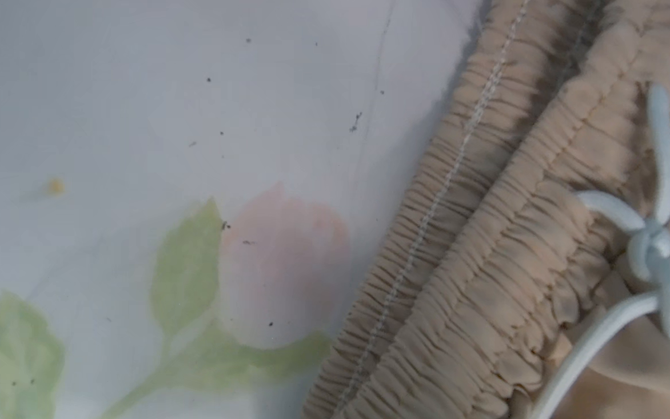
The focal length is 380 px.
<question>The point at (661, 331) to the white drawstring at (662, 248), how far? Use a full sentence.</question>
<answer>Going straight from the point at (661, 331) to the white drawstring at (662, 248) covers 2.0 centimeters.</answer>
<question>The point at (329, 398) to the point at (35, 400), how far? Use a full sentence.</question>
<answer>Going straight from the point at (329, 398) to the point at (35, 400) covers 8.6 centimeters.</answer>
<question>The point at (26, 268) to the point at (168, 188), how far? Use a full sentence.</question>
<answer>Going straight from the point at (26, 268) to the point at (168, 188) covers 4.6 centimeters.</answer>
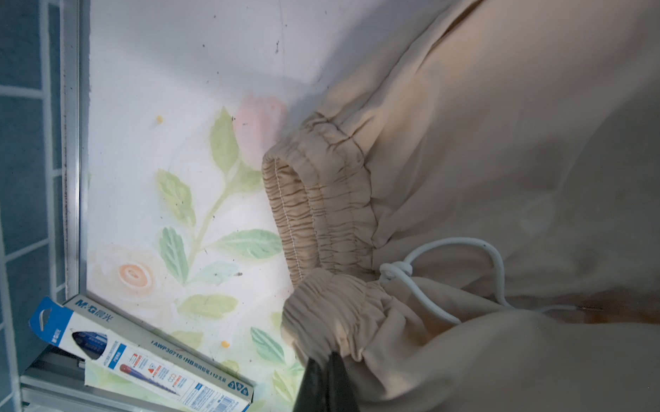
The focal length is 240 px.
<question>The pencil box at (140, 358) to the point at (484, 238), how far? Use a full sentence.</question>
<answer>Going straight from the pencil box at (140, 358) to the point at (484, 238) covers 29.9 centimeters.</answer>
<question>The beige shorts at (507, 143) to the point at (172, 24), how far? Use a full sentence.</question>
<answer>Going straight from the beige shorts at (507, 143) to the point at (172, 24) covers 21.9 centimeters.</answer>
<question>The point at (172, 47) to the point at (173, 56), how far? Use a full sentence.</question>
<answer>Going straight from the point at (172, 47) to the point at (173, 56) covers 0.5 centimeters.</answer>
